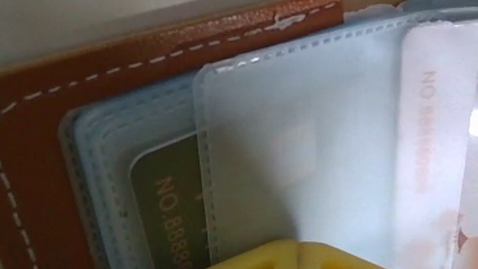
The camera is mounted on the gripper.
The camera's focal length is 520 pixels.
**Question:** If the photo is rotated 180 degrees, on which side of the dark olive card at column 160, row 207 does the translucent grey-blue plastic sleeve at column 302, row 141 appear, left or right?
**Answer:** left

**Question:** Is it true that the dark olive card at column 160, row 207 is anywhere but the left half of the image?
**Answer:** no

